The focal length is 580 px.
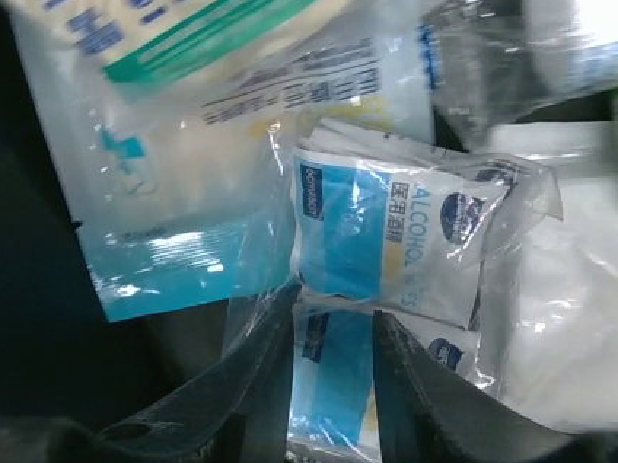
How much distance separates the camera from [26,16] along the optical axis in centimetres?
10.7

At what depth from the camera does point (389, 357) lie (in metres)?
0.106

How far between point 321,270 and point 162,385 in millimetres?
71

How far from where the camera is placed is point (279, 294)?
5.97 inches

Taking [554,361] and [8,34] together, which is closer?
[8,34]

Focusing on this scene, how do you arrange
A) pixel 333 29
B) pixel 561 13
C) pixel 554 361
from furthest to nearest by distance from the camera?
pixel 554 361, pixel 333 29, pixel 561 13

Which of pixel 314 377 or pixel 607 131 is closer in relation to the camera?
pixel 607 131

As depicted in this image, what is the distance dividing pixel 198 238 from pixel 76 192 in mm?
31

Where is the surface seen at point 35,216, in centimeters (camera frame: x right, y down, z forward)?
(-6.1, -0.3, 13.1)

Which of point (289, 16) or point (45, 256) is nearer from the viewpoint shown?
point (289, 16)

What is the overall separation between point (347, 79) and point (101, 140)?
0.057 meters

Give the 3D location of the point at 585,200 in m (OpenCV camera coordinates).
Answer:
(0.066, -0.007, 0.134)

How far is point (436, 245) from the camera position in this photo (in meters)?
0.133

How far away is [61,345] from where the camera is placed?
0.135 m

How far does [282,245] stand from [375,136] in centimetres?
3.8

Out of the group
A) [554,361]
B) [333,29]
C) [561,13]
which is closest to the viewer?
[561,13]

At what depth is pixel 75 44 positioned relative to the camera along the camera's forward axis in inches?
4.33

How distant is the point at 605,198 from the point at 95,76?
116 mm

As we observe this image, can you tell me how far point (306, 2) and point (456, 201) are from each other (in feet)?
0.172

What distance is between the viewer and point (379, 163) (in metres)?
0.129

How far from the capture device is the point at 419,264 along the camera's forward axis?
0.447ft

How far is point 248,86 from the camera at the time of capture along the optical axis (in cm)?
13.0

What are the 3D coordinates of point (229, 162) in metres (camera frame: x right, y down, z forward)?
(-0.019, -0.016, 0.139)
